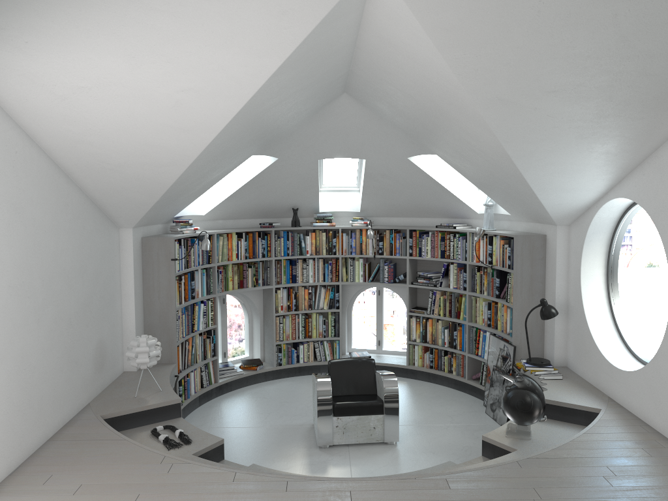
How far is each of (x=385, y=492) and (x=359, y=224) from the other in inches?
186

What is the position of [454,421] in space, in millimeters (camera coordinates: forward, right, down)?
(6374, 1327, 2072)

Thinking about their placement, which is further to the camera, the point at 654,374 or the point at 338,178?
the point at 338,178

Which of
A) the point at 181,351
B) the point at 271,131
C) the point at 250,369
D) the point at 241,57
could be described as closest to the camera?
the point at 241,57

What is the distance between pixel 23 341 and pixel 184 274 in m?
2.68

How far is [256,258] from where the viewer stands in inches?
300

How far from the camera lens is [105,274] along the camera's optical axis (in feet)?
17.9

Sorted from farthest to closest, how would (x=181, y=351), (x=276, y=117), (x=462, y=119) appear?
(x=181, y=351)
(x=276, y=117)
(x=462, y=119)

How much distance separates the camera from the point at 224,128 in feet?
13.3

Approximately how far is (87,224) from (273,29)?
291 cm

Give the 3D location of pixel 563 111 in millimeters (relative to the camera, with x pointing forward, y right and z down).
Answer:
(3849, 1526, -812)

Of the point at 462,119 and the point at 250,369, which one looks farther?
the point at 250,369

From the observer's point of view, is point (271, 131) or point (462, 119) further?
point (271, 131)

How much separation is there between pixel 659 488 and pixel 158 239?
16.0 ft

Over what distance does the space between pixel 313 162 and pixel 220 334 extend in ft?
34.0

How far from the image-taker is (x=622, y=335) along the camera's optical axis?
17.8 ft

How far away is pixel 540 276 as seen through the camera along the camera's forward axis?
6.25 meters

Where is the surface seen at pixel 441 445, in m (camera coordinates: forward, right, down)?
(5.75, 1.07, 2.12)

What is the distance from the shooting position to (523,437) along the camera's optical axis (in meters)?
4.67

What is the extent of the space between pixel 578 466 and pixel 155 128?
365 cm

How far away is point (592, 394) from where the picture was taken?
521cm

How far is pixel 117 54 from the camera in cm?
322

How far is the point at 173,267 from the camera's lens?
20.2ft
